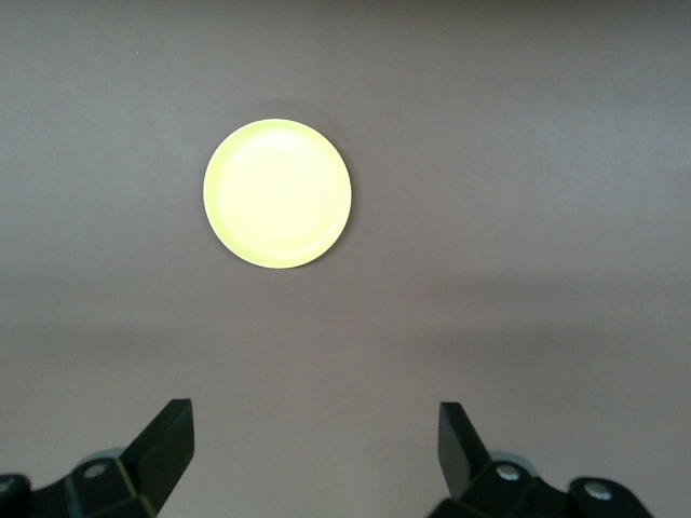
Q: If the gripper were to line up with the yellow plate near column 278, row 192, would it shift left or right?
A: left
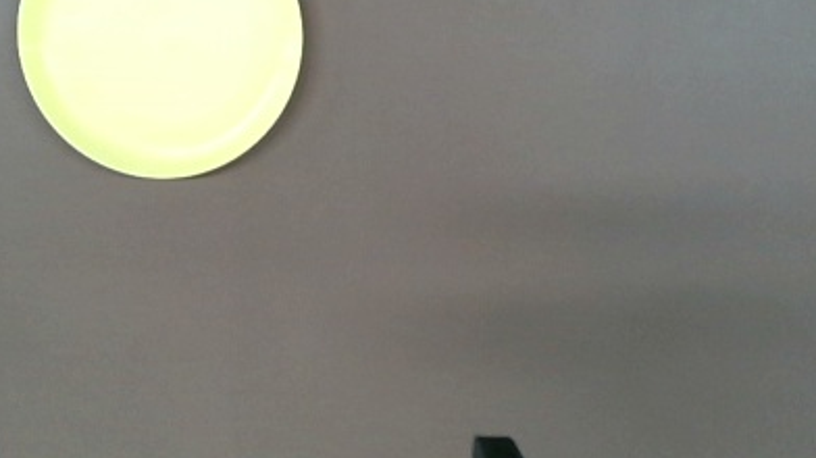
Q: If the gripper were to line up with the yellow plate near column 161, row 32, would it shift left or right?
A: left
